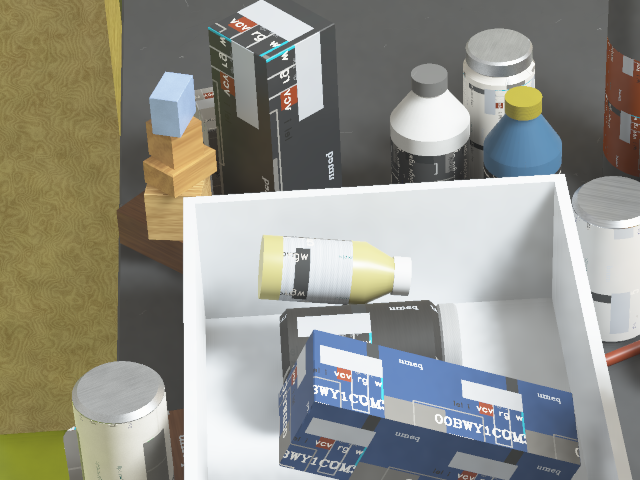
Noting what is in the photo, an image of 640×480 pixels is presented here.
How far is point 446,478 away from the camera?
1.645m

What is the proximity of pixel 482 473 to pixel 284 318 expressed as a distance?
0.222m

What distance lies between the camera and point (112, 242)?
9.590 ft

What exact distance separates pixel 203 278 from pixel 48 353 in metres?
1.170

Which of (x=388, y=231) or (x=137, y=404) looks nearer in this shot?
(x=137, y=404)

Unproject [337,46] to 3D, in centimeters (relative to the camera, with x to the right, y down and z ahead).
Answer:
(1.7, -18.3, 223.4)

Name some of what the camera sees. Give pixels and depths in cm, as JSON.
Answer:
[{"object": "block", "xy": [172, 104], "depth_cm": 186.8}]

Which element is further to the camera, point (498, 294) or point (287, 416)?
point (498, 294)

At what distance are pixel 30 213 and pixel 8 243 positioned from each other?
0.054 meters

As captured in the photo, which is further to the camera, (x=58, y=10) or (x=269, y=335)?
(x=58, y=10)

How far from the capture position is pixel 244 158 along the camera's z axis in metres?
1.949

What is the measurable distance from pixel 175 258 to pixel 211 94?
0.548ft

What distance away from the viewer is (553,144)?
6.221 ft

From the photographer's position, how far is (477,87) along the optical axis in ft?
6.395

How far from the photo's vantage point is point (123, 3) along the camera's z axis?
231.2 cm

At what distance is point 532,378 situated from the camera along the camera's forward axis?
1.840 metres

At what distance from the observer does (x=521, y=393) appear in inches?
65.58

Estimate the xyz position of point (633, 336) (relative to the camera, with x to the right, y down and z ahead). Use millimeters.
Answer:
(249, 77, 1872)
